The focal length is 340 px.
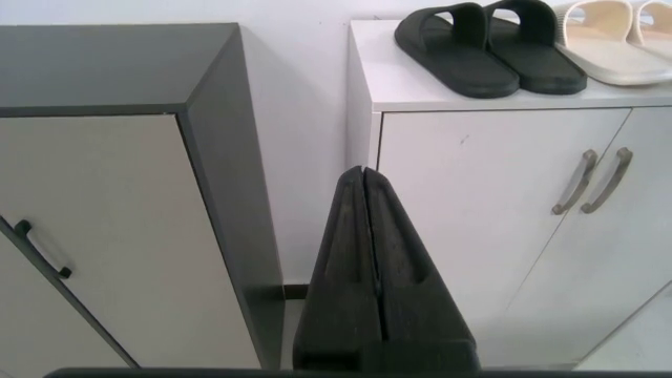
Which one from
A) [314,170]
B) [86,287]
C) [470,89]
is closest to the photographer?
[470,89]

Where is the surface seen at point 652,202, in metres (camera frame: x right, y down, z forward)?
(0.436, 0.010, 0.467)

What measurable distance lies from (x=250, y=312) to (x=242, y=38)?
46.8 cm

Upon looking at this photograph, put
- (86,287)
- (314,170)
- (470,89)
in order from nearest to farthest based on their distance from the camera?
1. (470,89)
2. (86,287)
3. (314,170)

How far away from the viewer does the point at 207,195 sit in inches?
16.65

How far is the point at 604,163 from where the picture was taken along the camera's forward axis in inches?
16.41

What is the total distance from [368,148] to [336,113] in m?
0.294

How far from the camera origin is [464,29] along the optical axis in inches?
16.13

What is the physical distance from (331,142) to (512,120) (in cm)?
39.6

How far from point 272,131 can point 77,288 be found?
420 millimetres

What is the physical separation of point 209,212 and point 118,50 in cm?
23.9

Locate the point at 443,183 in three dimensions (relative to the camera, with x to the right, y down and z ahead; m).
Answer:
(0.133, -0.014, 0.420)

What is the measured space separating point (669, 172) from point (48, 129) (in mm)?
730

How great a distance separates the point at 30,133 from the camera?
1.179 feet

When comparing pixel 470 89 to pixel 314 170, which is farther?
pixel 314 170

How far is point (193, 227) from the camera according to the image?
449 mm

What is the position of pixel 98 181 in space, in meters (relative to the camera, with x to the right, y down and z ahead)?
(-0.281, -0.016, 0.403)

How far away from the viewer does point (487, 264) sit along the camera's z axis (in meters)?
0.529

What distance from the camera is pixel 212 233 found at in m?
0.458

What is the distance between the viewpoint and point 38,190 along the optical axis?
0.410 metres

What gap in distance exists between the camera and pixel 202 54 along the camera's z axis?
43.1 centimetres

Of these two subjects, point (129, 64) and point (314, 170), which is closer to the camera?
point (129, 64)

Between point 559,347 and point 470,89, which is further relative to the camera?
point 559,347
